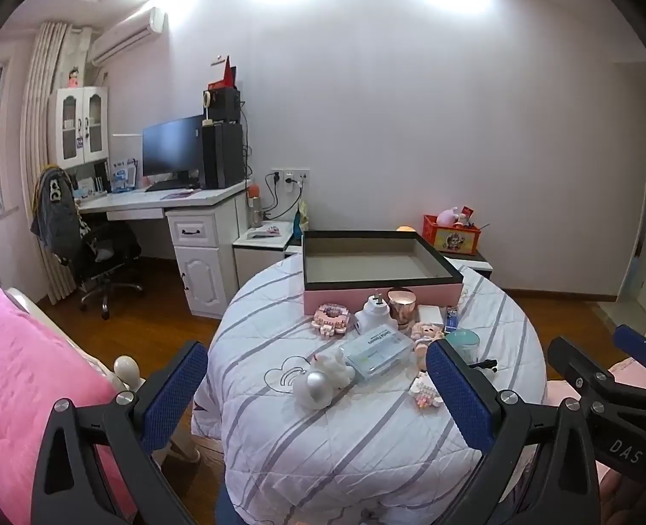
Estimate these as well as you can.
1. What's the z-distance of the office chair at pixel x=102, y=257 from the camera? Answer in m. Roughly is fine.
approximately 1.28 m
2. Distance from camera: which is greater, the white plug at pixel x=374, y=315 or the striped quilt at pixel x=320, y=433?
the white plug
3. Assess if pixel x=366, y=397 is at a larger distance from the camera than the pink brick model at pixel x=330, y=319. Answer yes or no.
no
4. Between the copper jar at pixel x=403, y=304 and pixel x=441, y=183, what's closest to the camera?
the copper jar at pixel x=403, y=304
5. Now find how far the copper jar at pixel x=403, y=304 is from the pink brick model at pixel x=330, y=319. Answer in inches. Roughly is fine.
approximately 4 in
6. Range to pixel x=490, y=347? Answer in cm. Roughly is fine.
approximately 34 cm
